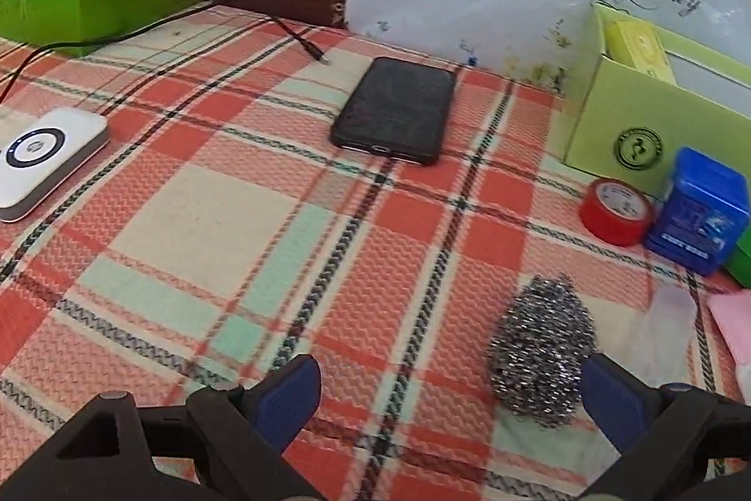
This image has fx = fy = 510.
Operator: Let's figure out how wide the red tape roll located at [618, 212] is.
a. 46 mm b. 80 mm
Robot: a. 46 mm
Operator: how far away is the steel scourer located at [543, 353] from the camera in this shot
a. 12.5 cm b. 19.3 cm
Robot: b. 19.3 cm
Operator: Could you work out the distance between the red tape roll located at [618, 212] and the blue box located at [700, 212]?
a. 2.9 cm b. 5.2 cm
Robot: b. 5.2 cm
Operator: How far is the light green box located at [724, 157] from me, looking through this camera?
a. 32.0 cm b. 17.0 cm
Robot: a. 32.0 cm
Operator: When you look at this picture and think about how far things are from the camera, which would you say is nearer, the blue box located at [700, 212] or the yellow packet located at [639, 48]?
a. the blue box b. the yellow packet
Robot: a. the blue box
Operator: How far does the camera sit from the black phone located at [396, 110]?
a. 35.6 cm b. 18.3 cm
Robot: a. 35.6 cm
